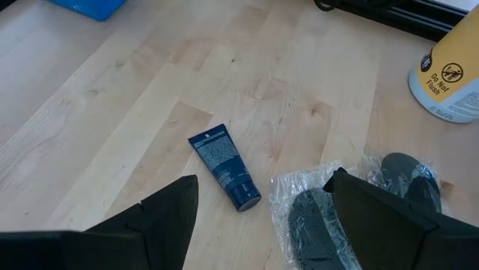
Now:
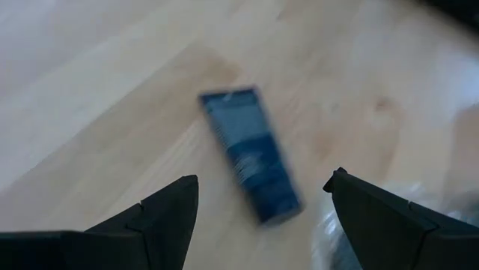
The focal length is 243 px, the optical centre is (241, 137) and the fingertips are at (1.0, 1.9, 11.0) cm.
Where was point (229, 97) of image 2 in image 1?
[208, 134]
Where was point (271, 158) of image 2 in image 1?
[238, 169]
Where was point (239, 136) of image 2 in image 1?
[218, 161]
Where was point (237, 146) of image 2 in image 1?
[217, 167]
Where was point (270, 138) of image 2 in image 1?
[238, 156]
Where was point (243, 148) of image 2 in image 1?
[221, 167]
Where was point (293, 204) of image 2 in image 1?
[255, 195]
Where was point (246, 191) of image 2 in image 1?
[227, 193]
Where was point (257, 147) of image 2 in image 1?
[229, 164]
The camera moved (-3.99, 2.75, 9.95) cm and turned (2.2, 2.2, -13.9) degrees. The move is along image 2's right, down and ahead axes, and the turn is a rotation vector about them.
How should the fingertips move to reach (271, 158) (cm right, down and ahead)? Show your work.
Same point in image 1: (238, 169)
Lens distortion: small
Without the rotation = (238, 169) rotated by (-2.2, -2.2, 13.9) degrees = (220, 176)
Parallax in x = 220 − 271 = -51 px
Pixels from centre = 220 − 241 = -21 px
Depth = (focal length × move right − pixels from centre × move ahead) / parallax = (243 × (-3.99) − (-21) × 9.95) / (-51) = (-969.57 − (-208.95)) / (-51) = -760.62 / (-51) = 14.9 cm
Right of the camera = (x − centre x) × depth / focal length = (271 − 241) × 14.9 / 243 = 1.8 cm
Down from the camera = (y − centre y) × depth / focal length = (158 − 137) × 14.9 / 243 = 1.3 cm
Offset = (right, down, depth) − fingertips = (1.8, 1.3, 14.9) − (1.0, 1.9, 11.0) = (0.8, -0.6, 3.9) cm
Between the fingers? no
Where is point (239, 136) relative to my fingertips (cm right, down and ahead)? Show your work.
Same point in image 1: (218, 161)
Lens distortion: small
Without the rotation = (218, 161) rotated by (-2.2, -2.2, 13.9) degrees = (202, 163)
Parallax in x = 202 − 239 = -37 px
Pixels from centre = 202 − 241 = -39 px
Depth = (focal length × move right − pixels from centre × move ahead) / parallax = (243 × (-3.99) − (-39) × 9.95) / (-37) = (-969.57 − (-388.05)) / (-37) = -581.52 / (-37) = 15.7 cm
Right of the camera = (x − centre x) × depth / focal length = (239 − 241) × 15.7 / 243 = -0.1 cm
Down from the camera = (y − centre y) × depth / focal length = (136 − 137) × 15.7 / 243 = -0.1 cm
Offset = (right, down, depth) − fingertips = (-0.1, -0.1, 15.7) − (1.0, 1.9, 11.0) = (-1.1, -2.0, 4.7) cm
Between the fingers? no
